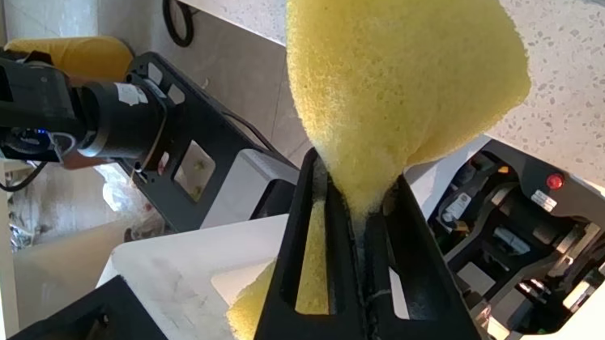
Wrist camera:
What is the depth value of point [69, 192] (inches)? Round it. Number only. 117
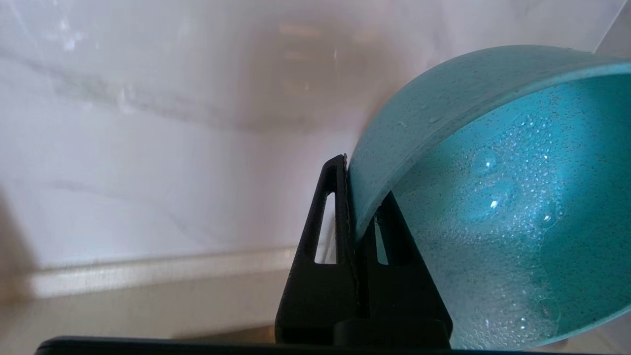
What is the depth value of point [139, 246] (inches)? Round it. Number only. 17
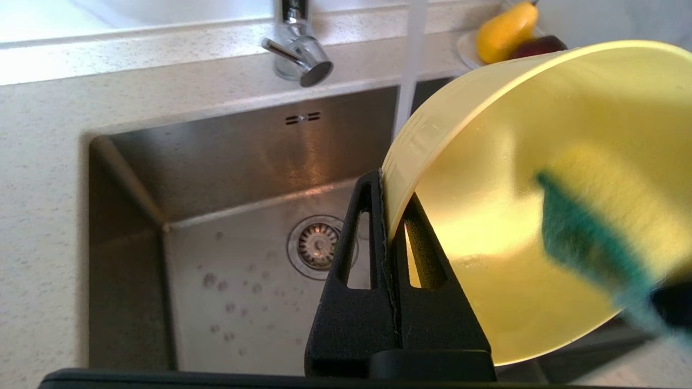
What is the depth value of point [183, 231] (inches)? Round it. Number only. 21
